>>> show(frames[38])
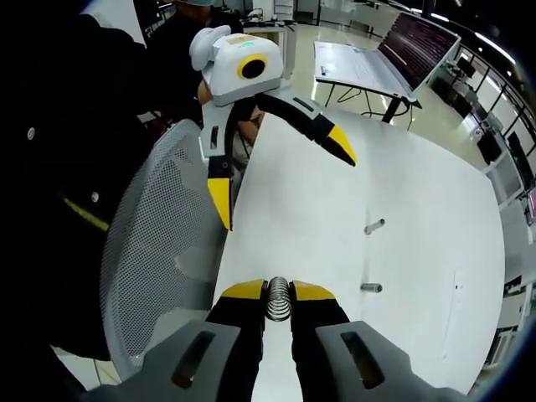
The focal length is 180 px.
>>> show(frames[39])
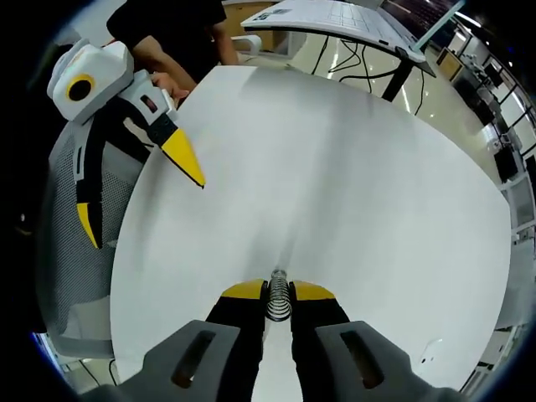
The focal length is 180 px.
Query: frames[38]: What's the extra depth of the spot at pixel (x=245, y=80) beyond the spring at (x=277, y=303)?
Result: 1.7 inches, approximately.
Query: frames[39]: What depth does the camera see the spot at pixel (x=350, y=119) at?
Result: I'd estimate 9.8 inches.
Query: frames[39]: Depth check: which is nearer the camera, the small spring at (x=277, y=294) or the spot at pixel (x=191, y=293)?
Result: the small spring at (x=277, y=294)
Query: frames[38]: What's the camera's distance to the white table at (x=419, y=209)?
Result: The white table at (x=419, y=209) sits about 12.8 inches away.
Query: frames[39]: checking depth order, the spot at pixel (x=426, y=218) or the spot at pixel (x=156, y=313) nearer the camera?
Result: The spot at pixel (x=156, y=313).
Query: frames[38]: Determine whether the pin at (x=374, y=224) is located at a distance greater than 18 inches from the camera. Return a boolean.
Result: false
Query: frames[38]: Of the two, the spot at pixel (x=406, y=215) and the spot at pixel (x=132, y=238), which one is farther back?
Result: Farther: the spot at pixel (x=406, y=215)
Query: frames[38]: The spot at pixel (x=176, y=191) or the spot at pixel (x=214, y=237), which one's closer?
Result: the spot at pixel (x=176, y=191)
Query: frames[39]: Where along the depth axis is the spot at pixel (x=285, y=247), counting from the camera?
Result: 7.9 inches from the camera.
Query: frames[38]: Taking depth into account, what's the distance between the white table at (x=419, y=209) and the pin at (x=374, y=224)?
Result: Roughly 7.2 inches.
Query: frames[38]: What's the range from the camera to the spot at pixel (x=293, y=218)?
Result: Its depth is about 12.7 inches.
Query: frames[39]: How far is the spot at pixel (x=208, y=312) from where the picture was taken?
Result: I'd estimate 7.0 inches.
